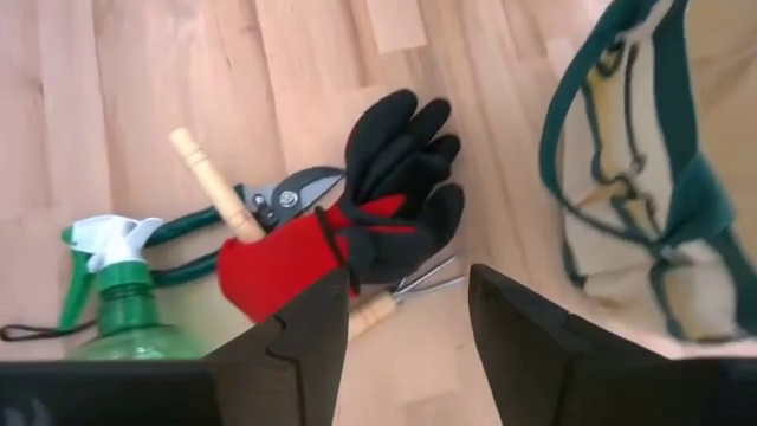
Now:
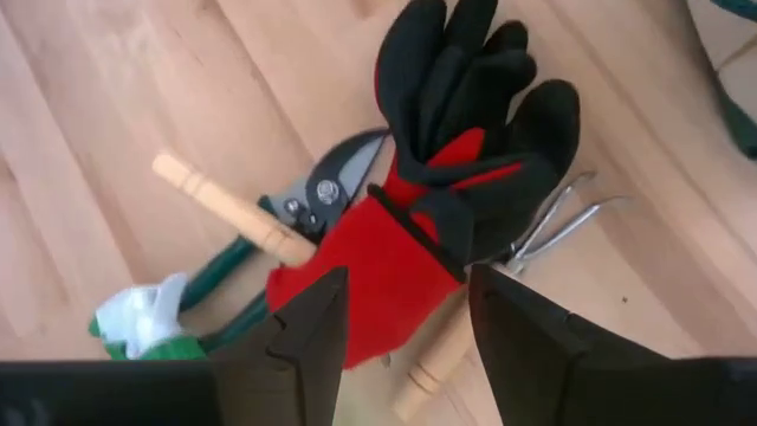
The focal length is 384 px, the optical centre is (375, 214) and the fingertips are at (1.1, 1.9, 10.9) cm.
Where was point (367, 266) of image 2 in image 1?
[295, 259]
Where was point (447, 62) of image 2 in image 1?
[399, 145]
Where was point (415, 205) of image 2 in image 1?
[341, 231]
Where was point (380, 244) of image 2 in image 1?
[309, 247]
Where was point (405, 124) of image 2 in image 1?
[356, 175]
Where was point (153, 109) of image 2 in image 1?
[180, 86]
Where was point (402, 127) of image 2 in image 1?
[354, 176]
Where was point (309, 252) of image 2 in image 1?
[259, 236]
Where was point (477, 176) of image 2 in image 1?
[386, 227]
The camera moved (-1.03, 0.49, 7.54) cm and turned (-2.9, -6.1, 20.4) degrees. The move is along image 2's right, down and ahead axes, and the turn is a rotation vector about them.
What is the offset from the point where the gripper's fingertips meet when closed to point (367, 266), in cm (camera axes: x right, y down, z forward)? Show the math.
Match in image 1: (295, 259)
Lens distortion: small
Corrected for the turn = (295, 259) rotated by (2.9, 6.1, -20.4) degrees = (353, 257)
Parallax in x = 353 − 367 = -14 px
Pixels from centre = 353 − 375 = -22 px
Depth = (focal length × move right − pixels from centre × move ahead) ÷ parallax = (384 × (-1.03) − (-22) × 7.54) ÷ (-14) = (-395.52 − (-165.88)) ÷ (-14) = -229.64 ÷ (-14) = 16.4 cm
Right of the camera = (x − centre x) × depth ÷ focal length = (367 − 375) × 16.4 ÷ 384 = -0.3 cm
Down from the camera = (y − centre y) × depth ÷ focal length = (266 − 214) × 16.4 ÷ 384 = 2.2 cm
Offset = (right, down, depth) − fingertips = (-0.3, 2.2, 16.4) − (1.1, 1.9, 10.9) = (-1.4, 0.3, 5.5) cm
If I closed now, would that point be between the fingertips? no
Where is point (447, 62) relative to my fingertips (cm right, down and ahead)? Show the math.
Match in image 1: (399, 145)
Lens distortion: small
Corrected for the turn = (399, 145) rotated by (2.9, 6.1, -20.4) degrees = (410, 113)
Parallax in y = 113 − 62 = 51 px
Pixels from centre = 113 − 214 = -101 px
Depth = (focal length × move down − pixels from centre × move ahead) ÷ parallax = (384 × 0.49 − (-101) × 7.54) ÷ 51 = (188.16 − (-761.54)) ÷ 51 = 949.7 ÷ 51 = 18.6 cm
Right of the camera = (x − centre x) × depth ÷ focal length = (447 − 375) × 18.6 ÷ 384 = 3.5 cm
Down from the camera = (y − centre y) × depth ÷ focal length = (62 − 214) × 18.6 ÷ 384 = -7.4 cm
Offset = (right, down, depth) − fingertips = (3.5, -7.4, 18.6) − (1.1, 1.9, 10.9) = (2.4, -9.3, 7.7) cm
If I closed now, would that point be between the fingertips? no
